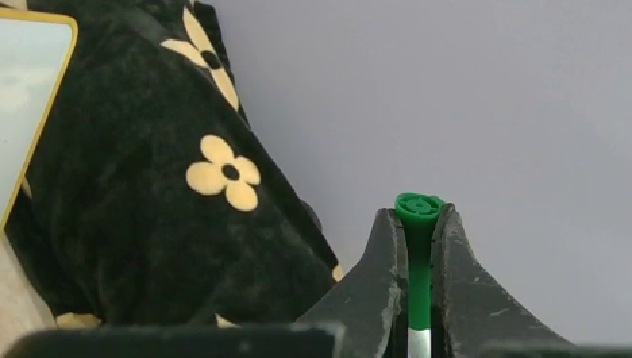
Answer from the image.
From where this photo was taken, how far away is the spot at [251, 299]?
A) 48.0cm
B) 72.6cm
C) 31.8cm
B
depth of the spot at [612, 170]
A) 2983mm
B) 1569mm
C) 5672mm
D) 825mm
D
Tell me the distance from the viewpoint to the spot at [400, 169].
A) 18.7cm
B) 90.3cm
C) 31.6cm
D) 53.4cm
B
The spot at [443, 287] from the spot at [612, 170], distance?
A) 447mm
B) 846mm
B
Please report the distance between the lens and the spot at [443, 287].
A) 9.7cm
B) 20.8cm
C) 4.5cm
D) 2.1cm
A
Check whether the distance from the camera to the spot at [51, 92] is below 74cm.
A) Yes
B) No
A
